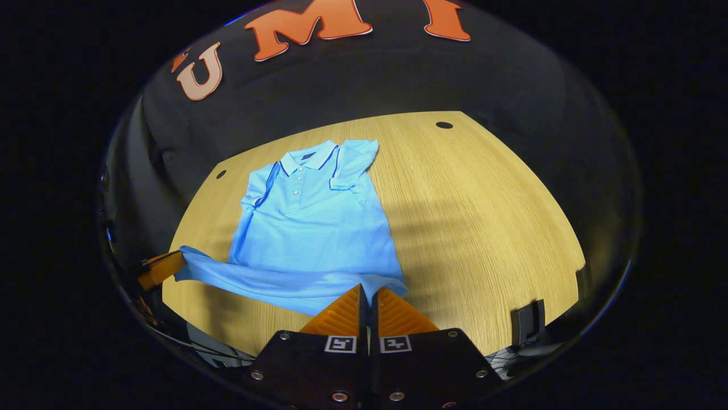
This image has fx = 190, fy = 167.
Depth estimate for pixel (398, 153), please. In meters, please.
around 0.402 m

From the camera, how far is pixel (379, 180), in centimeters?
around 35.1 cm

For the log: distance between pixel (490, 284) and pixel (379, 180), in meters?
around 0.283 m

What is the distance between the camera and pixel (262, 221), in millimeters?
around 313 mm

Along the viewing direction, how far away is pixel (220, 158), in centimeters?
around 61.0 cm

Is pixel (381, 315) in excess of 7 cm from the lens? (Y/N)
Y

